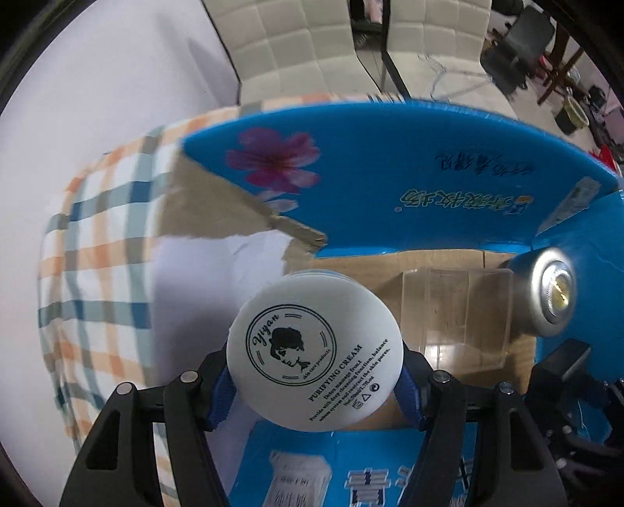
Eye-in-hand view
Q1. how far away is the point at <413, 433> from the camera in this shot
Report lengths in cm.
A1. I'd say 14.9 cm.

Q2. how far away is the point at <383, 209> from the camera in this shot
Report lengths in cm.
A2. I'd say 13.8 cm.

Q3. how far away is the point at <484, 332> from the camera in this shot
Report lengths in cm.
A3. I'd say 15.8 cm.

